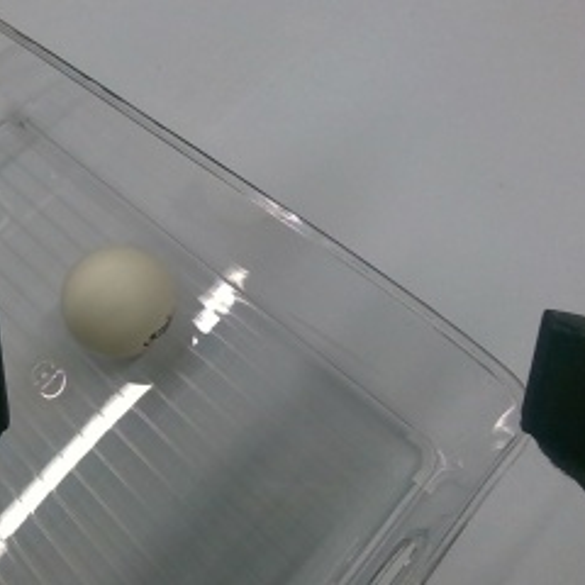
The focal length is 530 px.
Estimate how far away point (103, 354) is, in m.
0.21
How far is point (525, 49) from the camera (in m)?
0.24
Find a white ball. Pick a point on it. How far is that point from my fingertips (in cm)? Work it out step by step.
Where the fingertips would meet: at (262, 327), depth ≈ 11.4 cm
White ball: at (118, 286), depth ≈ 19.0 cm
Ahead = object depth − fingertip depth = 19.0 − 11.4 = 7.6 cm
Right of the fingertips ≈ -4.5 cm
Down from the fingertips ≈ -1.0 cm
Total distance = √(ahead² + right² + down²) = √(7.6² + (-4.5)² + (-1.0)²) = 8.9 cm
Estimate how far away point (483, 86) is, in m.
0.24
